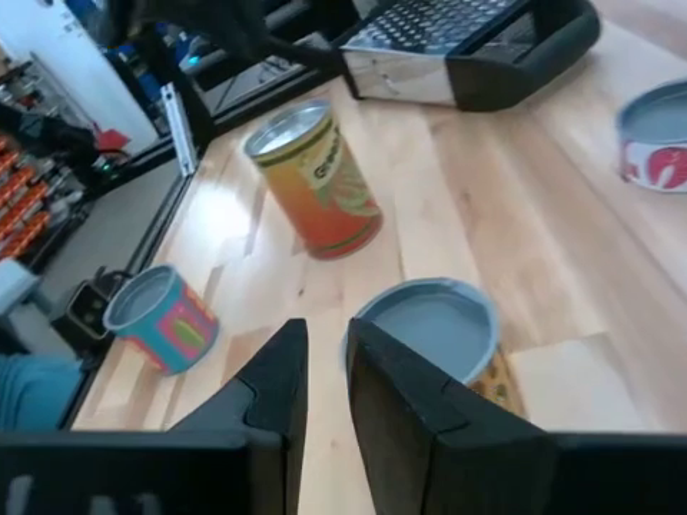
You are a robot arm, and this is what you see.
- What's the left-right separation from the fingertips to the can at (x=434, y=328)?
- right: 5.3 cm
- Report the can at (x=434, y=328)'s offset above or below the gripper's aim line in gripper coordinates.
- down: 4.0 cm
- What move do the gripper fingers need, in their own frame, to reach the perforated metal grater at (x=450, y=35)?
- right: 14.4 cm, up: 10.3 cm, forward: 38.4 cm
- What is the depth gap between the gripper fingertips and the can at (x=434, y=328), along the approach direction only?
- ~7.7 cm
